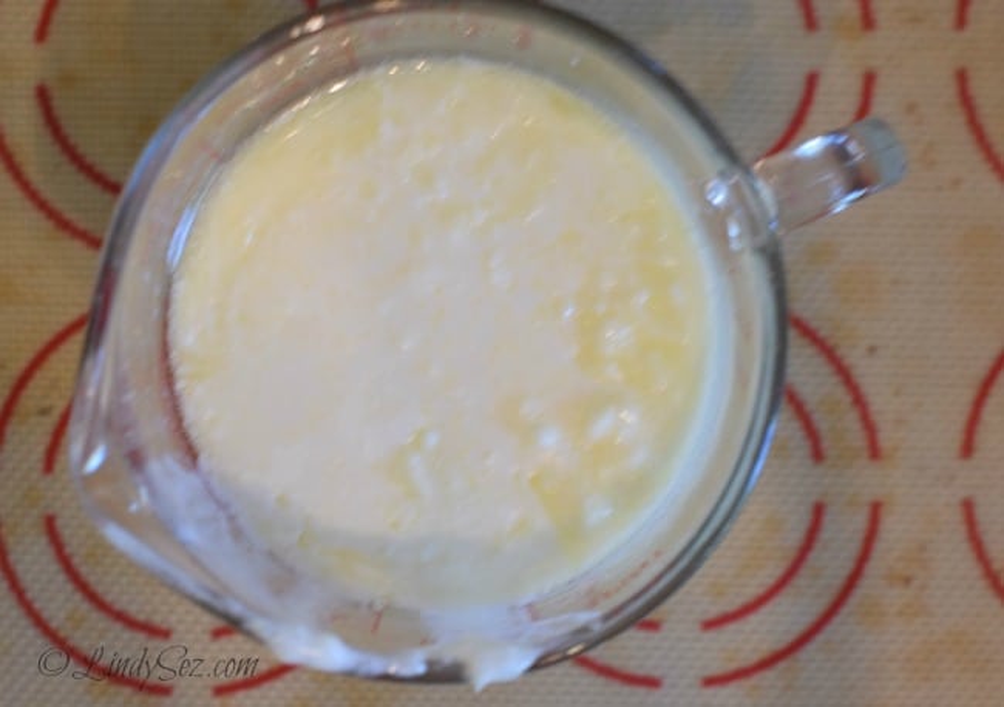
[request] Need depth of the measuring cup handle @ (830,173) from the camera. Tell me briefly.
[reply] 28.5cm, roughly.
[request] Camera distance of the melted butter @ (444,334)? Tell me briefly.
[reply] Close to 29.8cm.
[request] Work out how far the spot at (586,399) is from the camera's viewpoint. Tell me briefly.
[reply] It's 30.0cm away.
[request] Camera-to-spot at (555,238) range? Tell me briefly.
[reply] I'd say 29.9cm.
[request] What's the camera depth reading for the spot at (535,263)? Tell me briefly.
[reply] Roughly 29.8cm from the viewpoint.
[request] Estimate the distance from the camera to the spot at (481,417). Tell me briefly.
[reply] Depth: 29.8cm.
